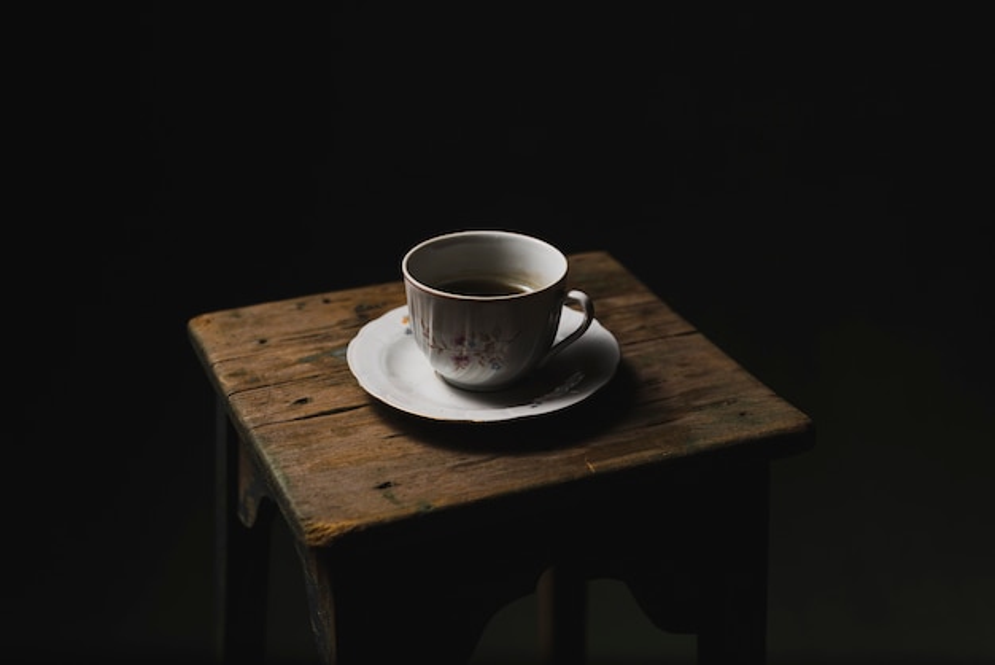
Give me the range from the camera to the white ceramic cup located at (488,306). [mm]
1043
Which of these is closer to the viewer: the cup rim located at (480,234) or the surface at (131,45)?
cup rim located at (480,234)
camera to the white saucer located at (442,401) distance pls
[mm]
1071
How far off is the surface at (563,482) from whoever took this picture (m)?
1.014
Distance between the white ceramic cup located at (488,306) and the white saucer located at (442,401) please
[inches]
2.5
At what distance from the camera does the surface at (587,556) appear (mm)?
1076
